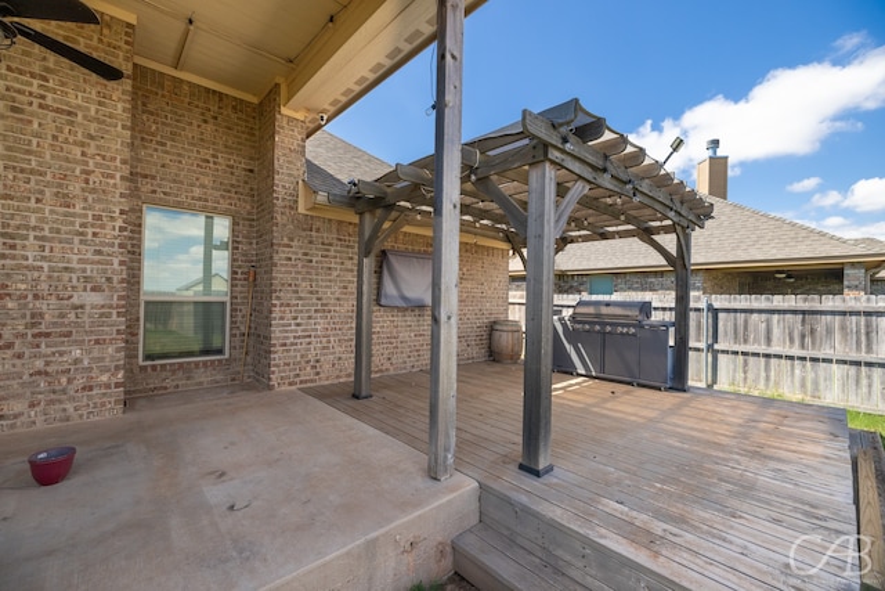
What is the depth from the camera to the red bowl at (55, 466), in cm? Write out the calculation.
Opposite edges: (28, 462), (73, 462)
True span across the line of sight ≈ 28.9 cm
Span in pixels = 73 − 28 = 45 px
Focal length ≈ 360 px
Distance = focal length × true span ÷ span in pixels = 360 × 28.9 ÷ 45 = 231.2 cm
